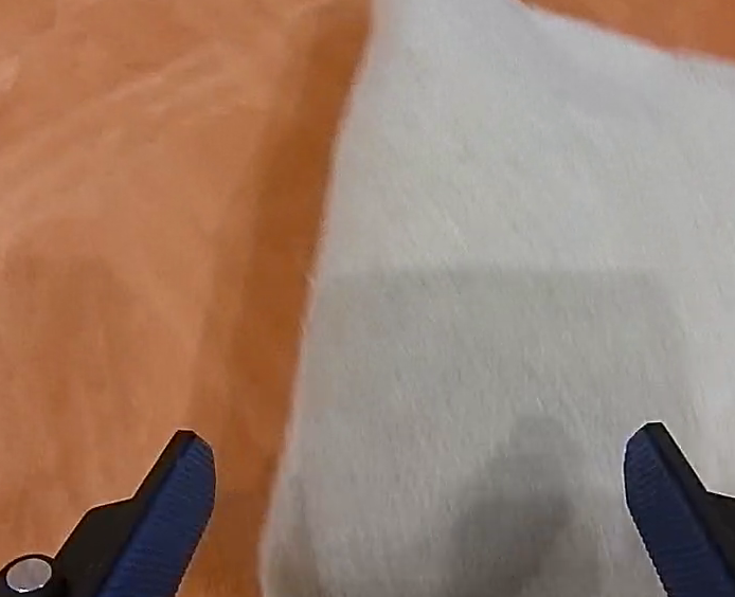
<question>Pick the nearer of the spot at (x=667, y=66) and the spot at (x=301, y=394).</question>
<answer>spot at (x=301, y=394)</answer>
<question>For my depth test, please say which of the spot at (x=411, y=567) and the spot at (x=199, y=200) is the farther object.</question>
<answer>spot at (x=199, y=200)</answer>
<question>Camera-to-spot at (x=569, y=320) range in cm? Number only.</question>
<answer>15.7</answer>
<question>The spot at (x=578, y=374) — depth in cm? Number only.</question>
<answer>15.2</answer>
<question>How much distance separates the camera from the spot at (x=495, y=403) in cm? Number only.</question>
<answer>14.8</answer>
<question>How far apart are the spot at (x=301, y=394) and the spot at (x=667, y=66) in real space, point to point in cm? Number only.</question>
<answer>17.8</answer>
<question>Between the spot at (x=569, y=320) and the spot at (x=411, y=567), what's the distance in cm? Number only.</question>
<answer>7.1</answer>
